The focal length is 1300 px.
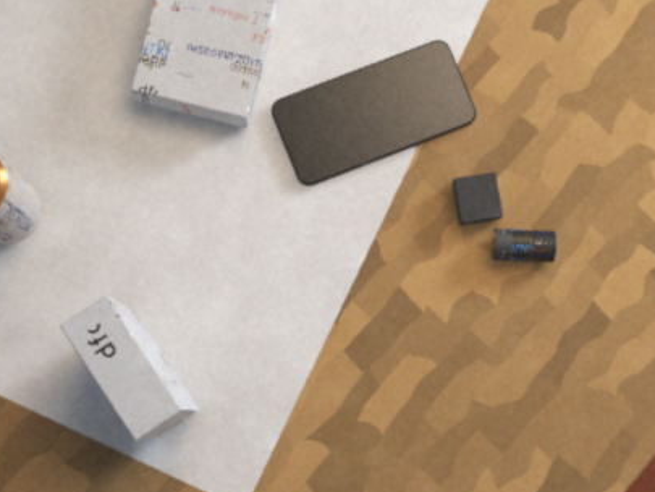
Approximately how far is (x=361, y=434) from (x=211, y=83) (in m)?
0.305

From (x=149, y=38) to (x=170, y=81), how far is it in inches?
1.54

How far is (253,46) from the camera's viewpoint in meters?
1.045

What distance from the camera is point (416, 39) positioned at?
109.0 centimetres

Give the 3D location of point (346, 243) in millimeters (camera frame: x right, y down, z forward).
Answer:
(16, -2, 1066)

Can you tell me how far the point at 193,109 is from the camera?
3.457 ft

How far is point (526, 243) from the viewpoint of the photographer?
1.044m

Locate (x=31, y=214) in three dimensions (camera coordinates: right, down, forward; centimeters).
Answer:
(-22.9, -2.4, 102.5)

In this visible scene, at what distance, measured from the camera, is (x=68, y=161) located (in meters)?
1.069

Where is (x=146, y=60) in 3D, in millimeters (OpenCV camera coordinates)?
(-143, -146, 1041)

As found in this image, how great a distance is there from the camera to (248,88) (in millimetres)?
1040

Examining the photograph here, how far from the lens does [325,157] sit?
1.067m

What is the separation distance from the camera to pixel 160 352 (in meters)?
1.050

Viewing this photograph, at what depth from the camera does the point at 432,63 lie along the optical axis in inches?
42.47
